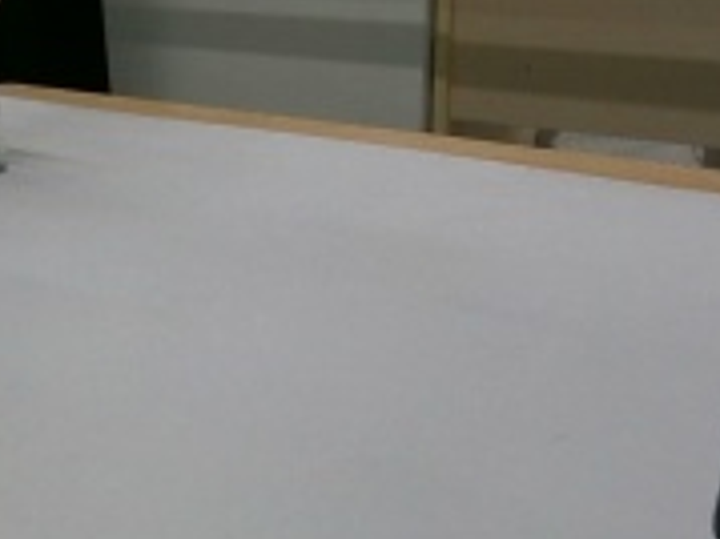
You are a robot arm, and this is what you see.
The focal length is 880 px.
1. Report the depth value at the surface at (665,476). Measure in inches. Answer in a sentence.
It's roughly 9.6in from the lens.
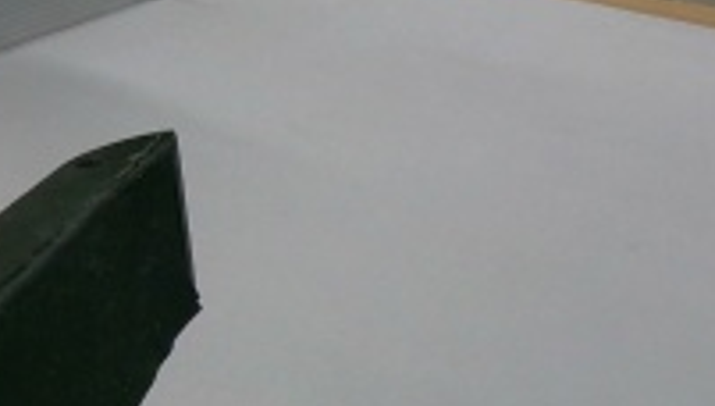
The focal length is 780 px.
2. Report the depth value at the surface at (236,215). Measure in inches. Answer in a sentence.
It's roughly 11.3in from the lens.
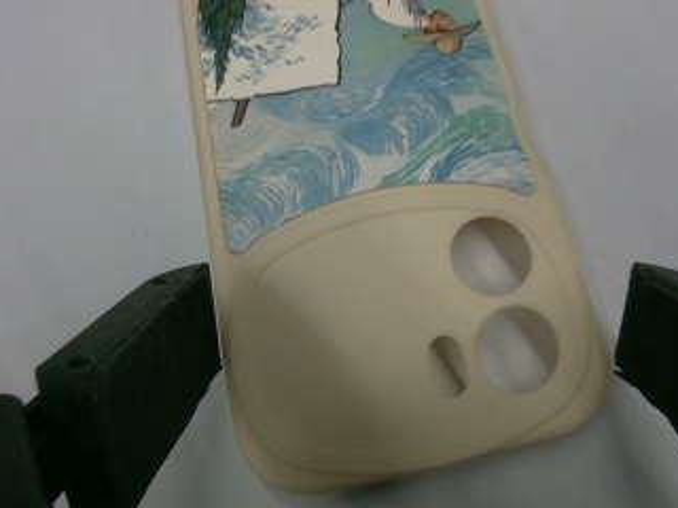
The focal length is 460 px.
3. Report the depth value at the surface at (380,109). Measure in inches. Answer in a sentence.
It's roughly 3.8in from the lens.
